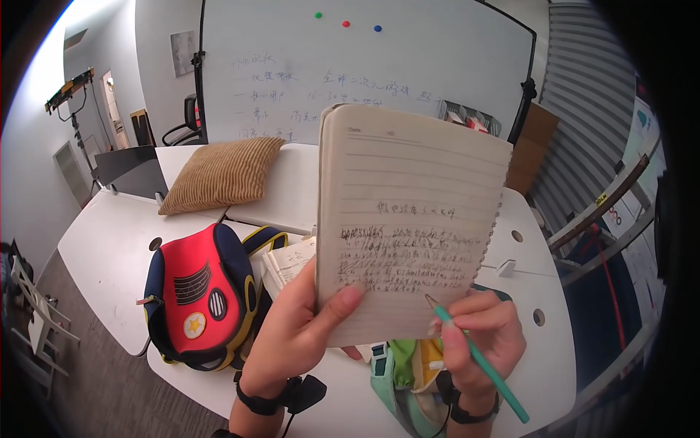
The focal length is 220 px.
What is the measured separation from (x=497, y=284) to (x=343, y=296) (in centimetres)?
52.3

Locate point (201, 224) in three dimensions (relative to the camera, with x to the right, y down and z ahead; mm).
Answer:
(-418, -8, 633)

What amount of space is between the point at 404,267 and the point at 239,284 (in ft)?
0.997

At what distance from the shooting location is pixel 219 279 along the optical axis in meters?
0.372

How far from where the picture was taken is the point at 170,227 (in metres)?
0.605

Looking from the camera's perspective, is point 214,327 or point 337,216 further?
point 214,327

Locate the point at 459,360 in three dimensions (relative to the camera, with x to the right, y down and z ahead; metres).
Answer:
(0.094, 0.098, 0.123)

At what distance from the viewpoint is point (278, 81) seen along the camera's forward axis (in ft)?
2.490

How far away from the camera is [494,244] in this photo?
22.36 inches

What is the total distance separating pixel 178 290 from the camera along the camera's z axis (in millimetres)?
404

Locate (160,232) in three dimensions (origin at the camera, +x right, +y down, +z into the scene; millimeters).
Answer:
(-572, 18, 586)

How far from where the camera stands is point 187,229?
614mm

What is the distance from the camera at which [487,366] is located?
11.7cm

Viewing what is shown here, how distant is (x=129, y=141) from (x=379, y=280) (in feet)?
12.649

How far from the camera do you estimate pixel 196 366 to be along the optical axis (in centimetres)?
29.9

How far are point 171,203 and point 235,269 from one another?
439 millimetres

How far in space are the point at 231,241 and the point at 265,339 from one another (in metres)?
0.362

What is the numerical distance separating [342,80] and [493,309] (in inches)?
34.05

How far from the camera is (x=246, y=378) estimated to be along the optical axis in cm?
16.2
